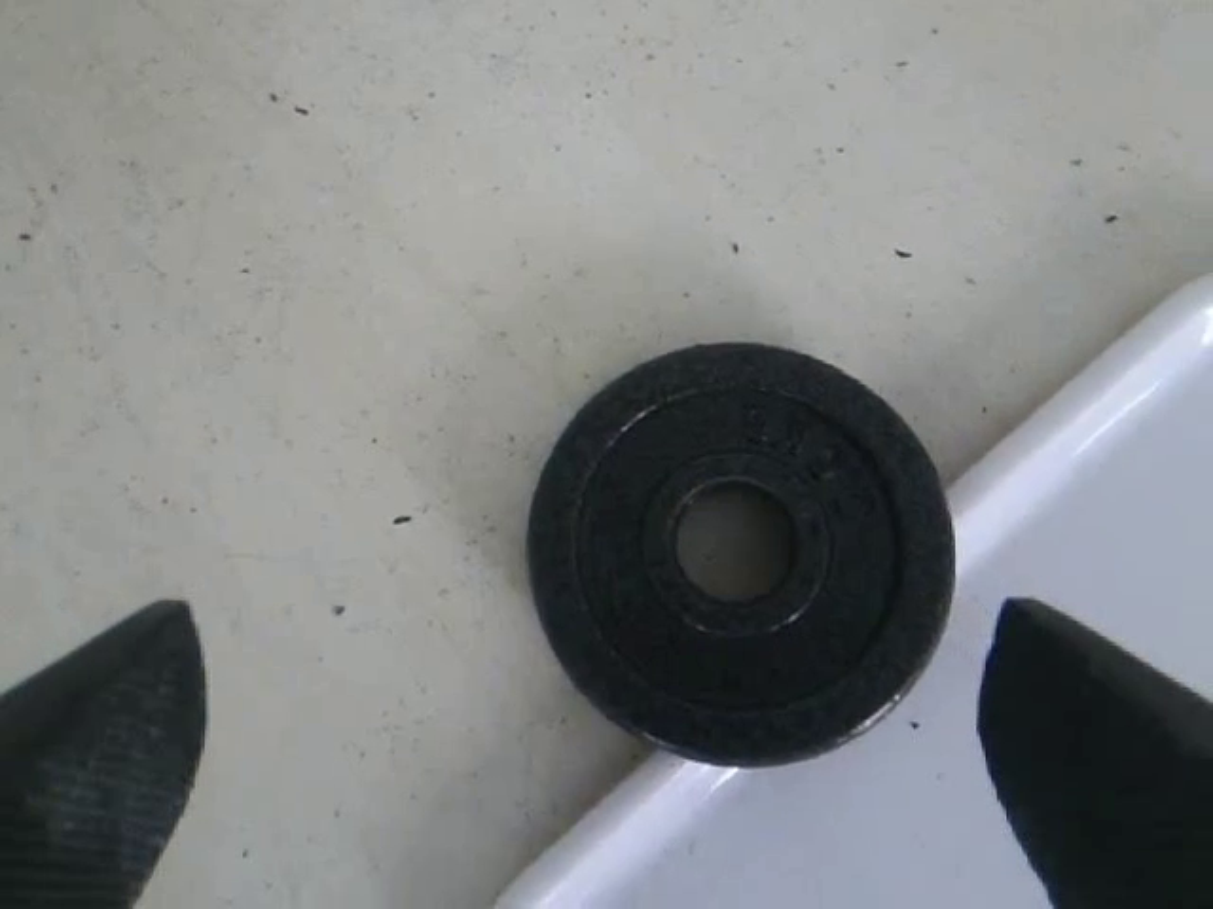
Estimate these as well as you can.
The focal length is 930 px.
In this image, is the black plate narrower than 4 centimetres? Yes or no?
=> no
What's the as-the-crow-flies distance from the black plate at pixel (626,570) to the white tray at pixel (910,817) in centimetres? Just the number.
=> 8.6
